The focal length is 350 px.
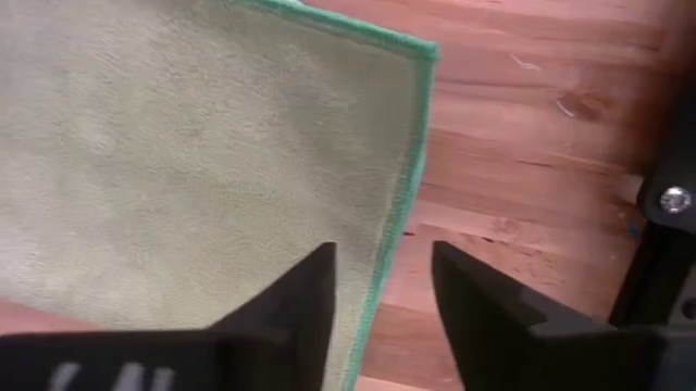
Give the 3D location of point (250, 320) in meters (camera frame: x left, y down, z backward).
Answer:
(0.018, 0.021, -0.060)

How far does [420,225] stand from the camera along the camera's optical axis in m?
0.165

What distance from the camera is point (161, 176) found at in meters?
0.166

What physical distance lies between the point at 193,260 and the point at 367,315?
0.091 metres

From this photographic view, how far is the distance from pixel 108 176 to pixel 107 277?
5.4cm

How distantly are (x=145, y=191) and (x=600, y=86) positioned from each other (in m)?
0.210

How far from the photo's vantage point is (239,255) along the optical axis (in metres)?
0.173

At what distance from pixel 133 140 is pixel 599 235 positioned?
22.1 cm

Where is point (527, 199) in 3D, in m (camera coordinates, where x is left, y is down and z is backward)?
(-0.079, 0.001, -0.159)

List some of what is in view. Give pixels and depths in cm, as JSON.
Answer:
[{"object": "green hem", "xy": [411, 185], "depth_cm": 16.0}]

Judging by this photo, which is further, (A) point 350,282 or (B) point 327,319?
(A) point 350,282

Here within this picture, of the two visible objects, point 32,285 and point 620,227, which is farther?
point 32,285

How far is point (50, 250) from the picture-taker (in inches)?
6.99

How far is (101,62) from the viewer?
0.155 metres

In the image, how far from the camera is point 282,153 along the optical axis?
0.160 metres

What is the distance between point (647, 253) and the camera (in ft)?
0.513

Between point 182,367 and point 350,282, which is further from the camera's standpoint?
point 350,282

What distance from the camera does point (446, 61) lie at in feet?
0.486
